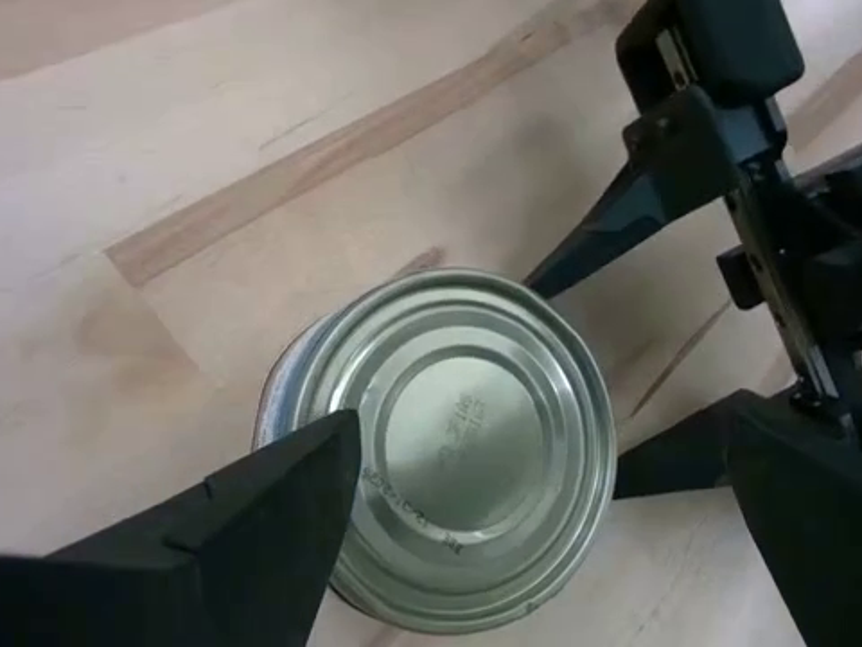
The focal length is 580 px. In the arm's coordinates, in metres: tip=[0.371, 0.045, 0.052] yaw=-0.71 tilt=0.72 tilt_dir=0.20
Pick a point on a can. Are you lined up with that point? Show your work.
Can: pixel (455, 441)
Going straight down, the gripper lands at: (497, 433)
Error right in the image ≈ -0.009 m
Error up in the image ≈ -0.001 m
Image right, in the arm's axes = (cos(yaw), sin(yaw)) = (cos(-0.71), sin(-0.71)) = (0.758, -0.652)
Image up, in the arm's axes = (-sin(yaw), cos(yaw)) = (0.652, 0.758)
Move = error right × image right + error up × image up = -0.009 × (0.758, -0.652) + (-0.001) × (0.652, 0.758) = (-0.007, 0.005) m
New position = tip + move = (0.371, 0.045) + (-0.007, 0.005) = (0.364, 0.050) m
Length of the move = √((-0.007)² + 0.005²) = 0.009 m
Lined up (within 0.02 m)? 0.009 < 0.02, so yes
